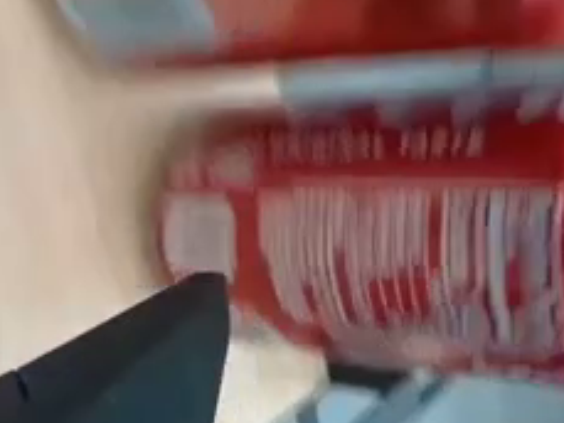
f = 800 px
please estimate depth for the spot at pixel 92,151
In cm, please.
Approx. 19.2 centimetres
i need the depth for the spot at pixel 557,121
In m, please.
Approx. 0.141 metres
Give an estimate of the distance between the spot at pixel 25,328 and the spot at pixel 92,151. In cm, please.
Approx. 4.2 centimetres
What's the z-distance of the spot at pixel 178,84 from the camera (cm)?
Approx. 21.0 centimetres
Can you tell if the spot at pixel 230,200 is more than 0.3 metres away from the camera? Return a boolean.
False
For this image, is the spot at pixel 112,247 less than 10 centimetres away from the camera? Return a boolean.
False
